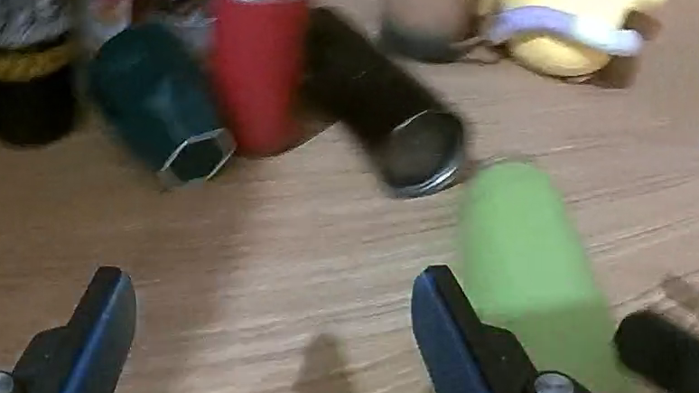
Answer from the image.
Does dragging the teal cup at (158, 104) leftward take it away from the middle of the image?
(A) yes
(B) no
(A)
If the photo is flipped horizontally, on which side of the teal cup at (158, 104) would the black cup at (385, 114) appear: right or left?
(A) right
(B) left
(B)
Someone says the black cup at (385, 114) is nearer to the camera than the green cup at (532, 266). Are they right?
(A) yes
(B) no
(B)
Leaving out the nearer of the black cup at (385, 114) and the green cup at (532, 266) to the camera, is the green cup at (532, 266) the one left?
(A) no
(B) yes
(A)
In the camera image, is it false that the black cup at (385, 114) isn't on the green cup at (532, 266)'s right?
(A) no
(B) yes
(A)
